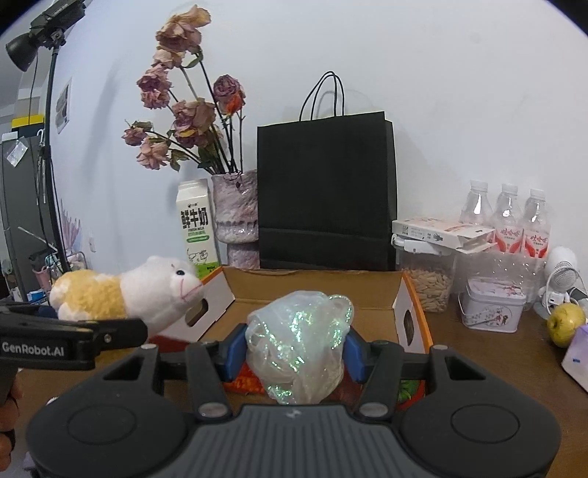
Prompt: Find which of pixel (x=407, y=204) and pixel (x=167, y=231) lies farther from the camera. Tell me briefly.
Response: Given pixel (x=407, y=204) and pixel (x=167, y=231), the farther one from the lens is pixel (x=167, y=231).

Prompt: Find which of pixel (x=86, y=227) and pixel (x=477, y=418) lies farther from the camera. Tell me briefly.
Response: Given pixel (x=86, y=227) and pixel (x=477, y=418), the farther one from the lens is pixel (x=86, y=227).

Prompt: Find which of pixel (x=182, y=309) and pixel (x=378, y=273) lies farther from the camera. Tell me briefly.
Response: Given pixel (x=182, y=309) and pixel (x=378, y=273), the farther one from the lens is pixel (x=378, y=273).

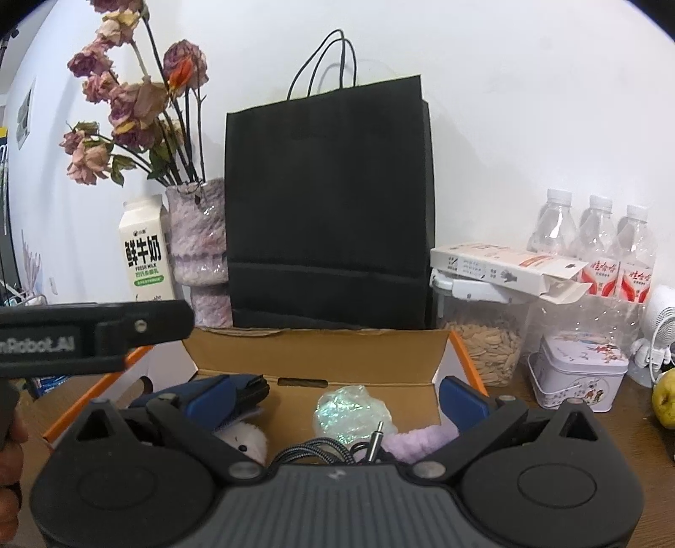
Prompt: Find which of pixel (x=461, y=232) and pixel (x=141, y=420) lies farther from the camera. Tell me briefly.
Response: Given pixel (x=461, y=232) and pixel (x=141, y=420), the farther one from the lens is pixel (x=461, y=232).

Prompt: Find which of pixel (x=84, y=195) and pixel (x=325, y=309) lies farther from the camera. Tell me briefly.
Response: Given pixel (x=84, y=195) and pixel (x=325, y=309), the farther one from the lens is pixel (x=84, y=195).

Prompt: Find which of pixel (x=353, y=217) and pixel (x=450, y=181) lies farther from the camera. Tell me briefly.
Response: Given pixel (x=353, y=217) and pixel (x=450, y=181), the farther one from the lens is pixel (x=450, y=181).

